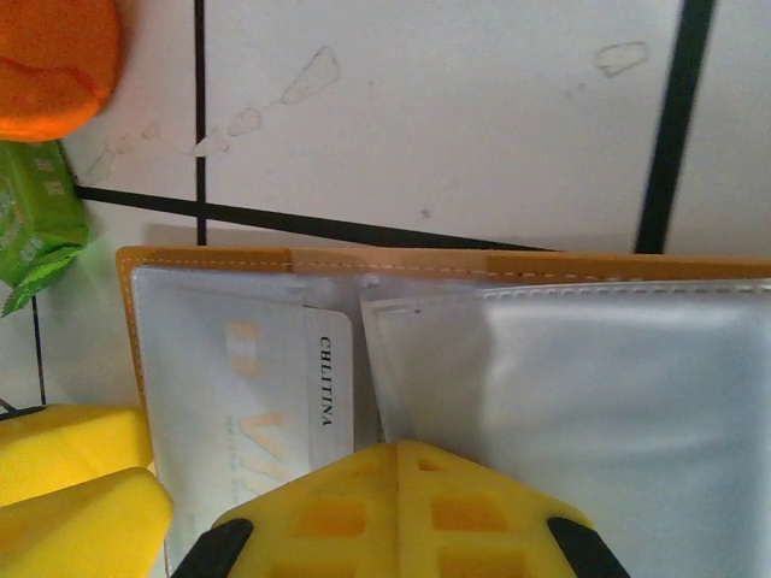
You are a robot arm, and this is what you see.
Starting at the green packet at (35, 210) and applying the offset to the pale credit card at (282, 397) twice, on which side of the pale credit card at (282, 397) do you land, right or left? right
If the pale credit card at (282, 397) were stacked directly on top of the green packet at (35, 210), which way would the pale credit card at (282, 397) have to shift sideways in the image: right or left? left
